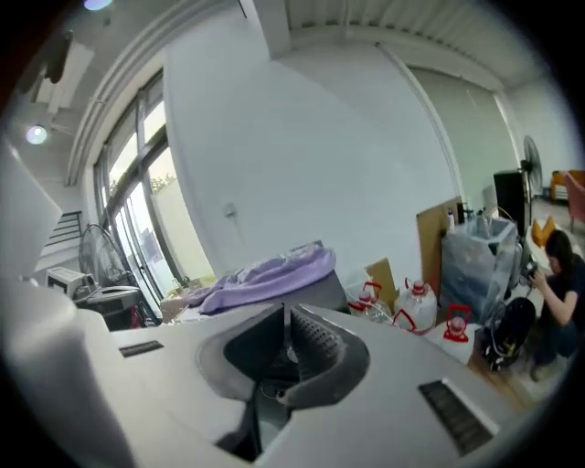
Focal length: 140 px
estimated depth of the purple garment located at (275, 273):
37 cm
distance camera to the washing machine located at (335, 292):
27 cm
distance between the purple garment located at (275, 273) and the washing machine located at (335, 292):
17 cm
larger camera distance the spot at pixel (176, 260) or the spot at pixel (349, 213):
the spot at pixel (176, 260)
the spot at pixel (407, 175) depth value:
78 cm
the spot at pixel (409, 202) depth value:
82 cm
